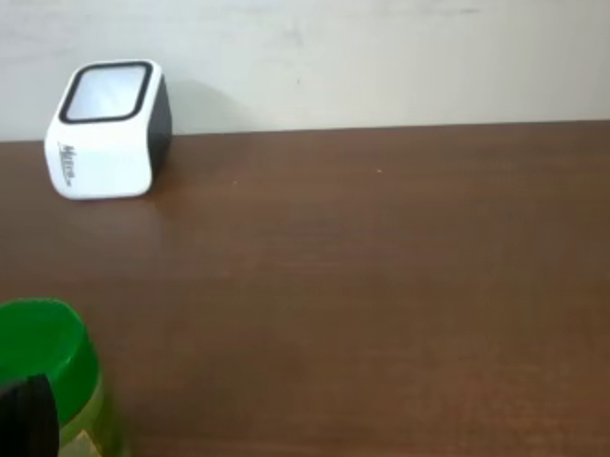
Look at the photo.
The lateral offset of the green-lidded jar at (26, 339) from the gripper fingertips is 12.7 cm left.
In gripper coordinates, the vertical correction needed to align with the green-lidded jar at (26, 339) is 8.3 cm down.
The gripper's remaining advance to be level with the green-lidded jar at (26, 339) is 12.5 cm.
